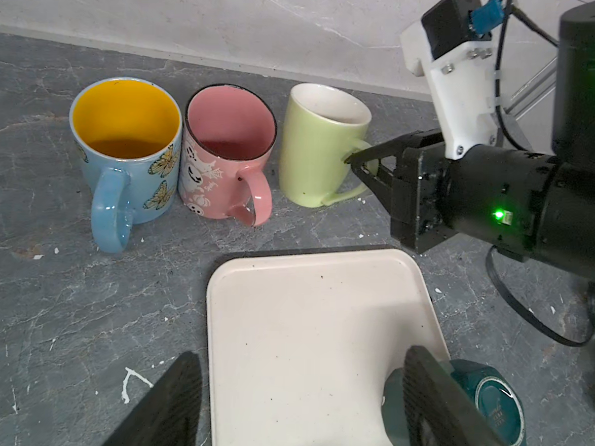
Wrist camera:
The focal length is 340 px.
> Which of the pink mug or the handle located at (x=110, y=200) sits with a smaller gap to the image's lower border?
the handle
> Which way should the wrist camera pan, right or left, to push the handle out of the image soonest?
right
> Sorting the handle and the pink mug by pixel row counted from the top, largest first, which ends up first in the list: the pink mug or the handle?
the handle
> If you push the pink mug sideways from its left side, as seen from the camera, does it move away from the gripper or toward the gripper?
toward the gripper
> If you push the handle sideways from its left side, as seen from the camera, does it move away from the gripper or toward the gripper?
toward the gripper
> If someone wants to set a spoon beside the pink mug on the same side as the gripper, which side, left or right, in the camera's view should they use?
right
